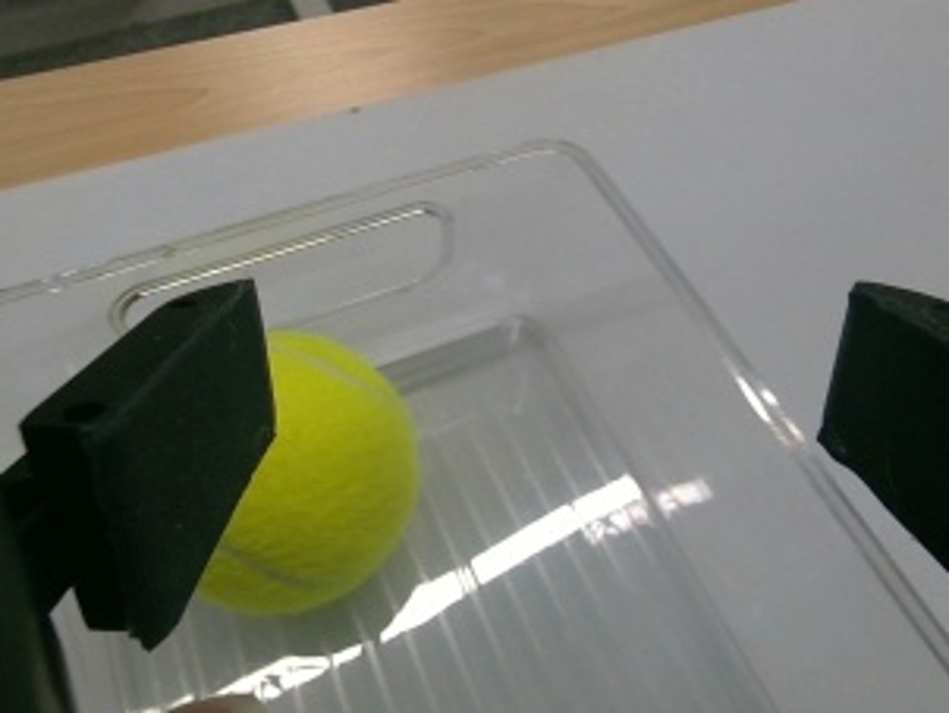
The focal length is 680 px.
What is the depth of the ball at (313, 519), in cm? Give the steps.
Actual span ~ 5.9 cm
Endpoints: (288, 614), (359, 356)
Span in pixels = sqrt((359 - 288)**2 + (614 - 356)**2) = 268 px
Distance from the camera = focal length * actual span / span in pixels = 680 * 5.9 / 268 = 15.0 cm
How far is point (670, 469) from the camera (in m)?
0.207
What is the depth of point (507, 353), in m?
0.222
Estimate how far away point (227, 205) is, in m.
0.251
